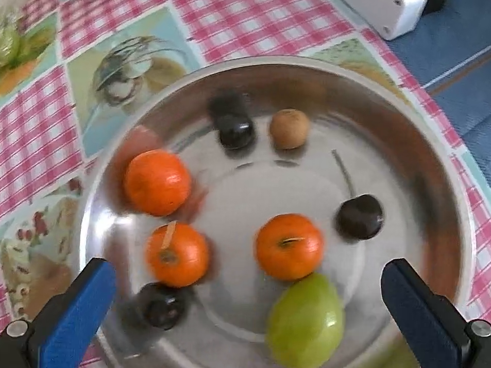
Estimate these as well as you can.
> Can the hand, opened 40 mm, get around the small brown fruit near (289,129)?
Yes.
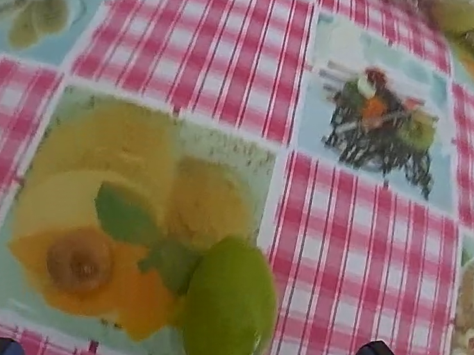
> Can the hand, opened 40 mm, get around the small brown kiwi near (77,261)?
Yes.
